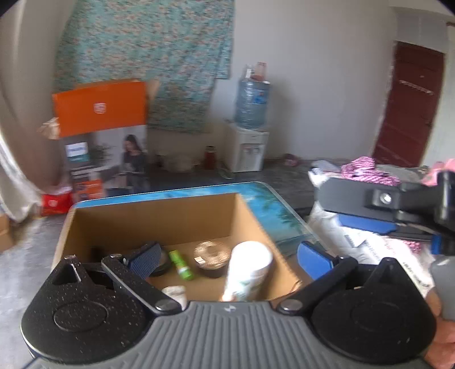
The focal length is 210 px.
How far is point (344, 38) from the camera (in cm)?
159.3
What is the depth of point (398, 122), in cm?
212.2
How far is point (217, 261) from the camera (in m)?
0.349
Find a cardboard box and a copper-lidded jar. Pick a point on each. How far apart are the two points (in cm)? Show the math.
Cardboard box: pixel (101, 117), depth ≈ 80.7 cm
Copper-lidded jar: pixel (212, 255), depth ≈ 35.5 cm
Gap in the image plane ≈ 72.3 cm
Depth gap = 80.7 − 35.5 = 45.2 cm
Distance = √(gap in the image plane² + depth gap²) = √(72.3² + 45.2²) = 85.3 cm
